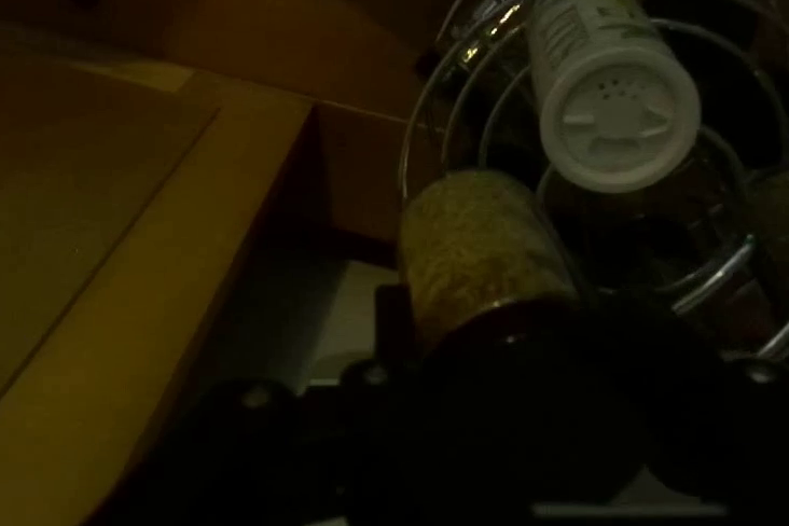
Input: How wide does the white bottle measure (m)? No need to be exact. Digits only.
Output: 0.04
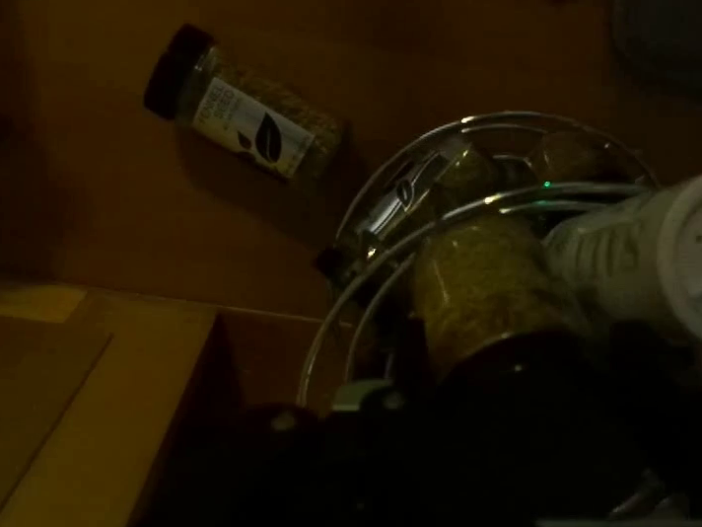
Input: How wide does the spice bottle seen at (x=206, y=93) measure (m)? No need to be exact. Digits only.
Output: 0.04
